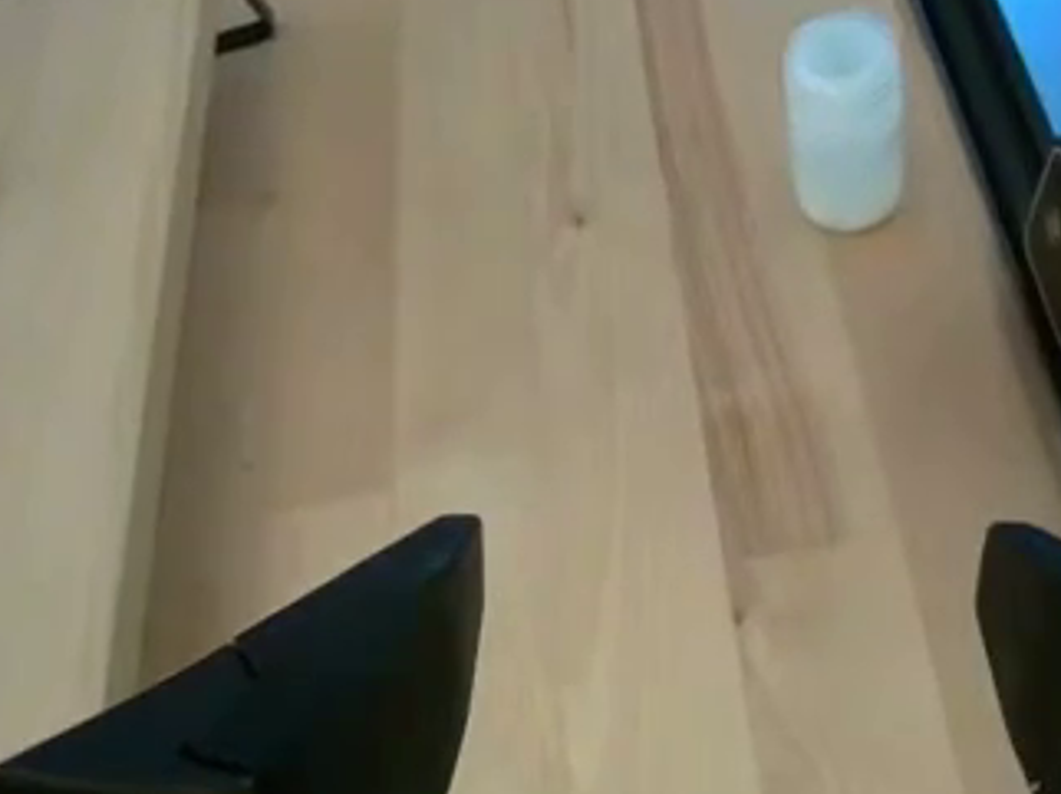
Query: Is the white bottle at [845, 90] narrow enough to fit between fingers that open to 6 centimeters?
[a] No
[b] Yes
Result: b
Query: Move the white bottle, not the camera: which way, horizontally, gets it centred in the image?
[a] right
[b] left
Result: b
